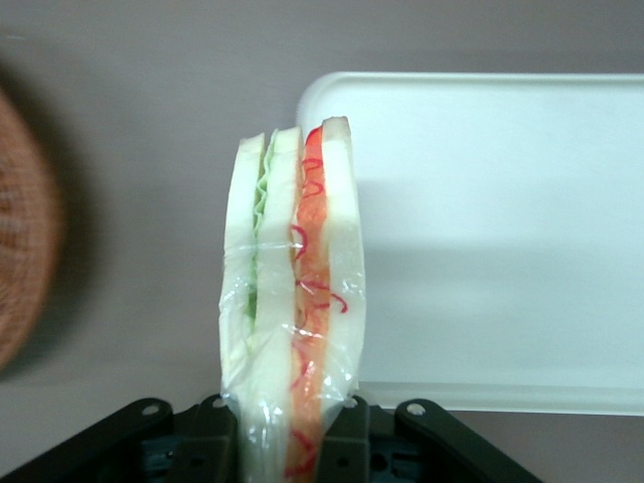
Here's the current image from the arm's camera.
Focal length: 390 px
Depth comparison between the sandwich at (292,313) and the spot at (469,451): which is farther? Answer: The sandwich at (292,313).
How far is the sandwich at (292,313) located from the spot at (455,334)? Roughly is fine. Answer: 241 millimetres.
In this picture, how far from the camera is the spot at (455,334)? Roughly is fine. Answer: 321 millimetres.
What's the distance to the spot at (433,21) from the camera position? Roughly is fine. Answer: 285 millimetres.
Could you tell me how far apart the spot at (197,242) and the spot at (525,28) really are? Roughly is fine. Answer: 296 millimetres.
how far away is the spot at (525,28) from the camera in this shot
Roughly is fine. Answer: 283 millimetres.
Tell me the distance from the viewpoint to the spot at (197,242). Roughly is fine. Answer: 317 millimetres.
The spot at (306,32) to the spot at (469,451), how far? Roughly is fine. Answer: 290 millimetres.
